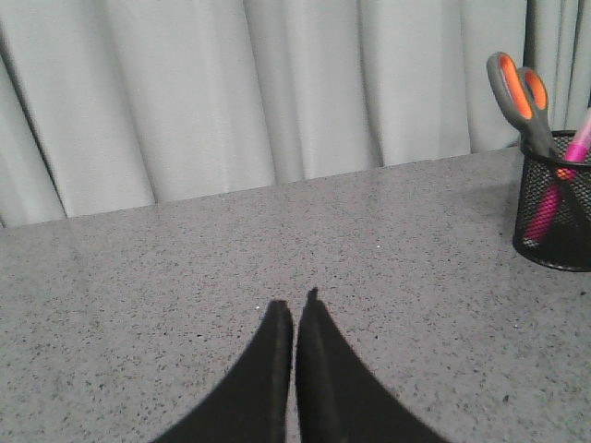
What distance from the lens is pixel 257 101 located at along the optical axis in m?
0.561

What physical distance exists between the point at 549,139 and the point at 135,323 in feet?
1.228

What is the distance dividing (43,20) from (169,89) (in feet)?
0.464

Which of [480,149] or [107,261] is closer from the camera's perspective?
[107,261]

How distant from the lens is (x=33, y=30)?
468 mm

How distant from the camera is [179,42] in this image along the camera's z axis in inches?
20.70

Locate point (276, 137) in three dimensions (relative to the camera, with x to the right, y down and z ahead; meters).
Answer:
(-0.026, -0.088, 0.606)

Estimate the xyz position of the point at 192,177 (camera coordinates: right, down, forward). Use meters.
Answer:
(-0.136, -0.034, 0.599)

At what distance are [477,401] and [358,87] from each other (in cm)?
41.8

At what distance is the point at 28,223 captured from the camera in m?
0.561

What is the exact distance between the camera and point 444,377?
291mm

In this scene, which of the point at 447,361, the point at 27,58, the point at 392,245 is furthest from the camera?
the point at 27,58

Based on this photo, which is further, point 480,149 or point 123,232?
point 480,149

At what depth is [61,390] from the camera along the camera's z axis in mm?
310

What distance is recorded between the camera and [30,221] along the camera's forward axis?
1.837ft

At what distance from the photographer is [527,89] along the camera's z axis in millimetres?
401

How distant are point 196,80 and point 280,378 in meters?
0.509

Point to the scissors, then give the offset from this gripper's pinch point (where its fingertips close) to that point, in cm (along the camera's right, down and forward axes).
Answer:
(519,90), offset (18.9, -12.8, 27.3)
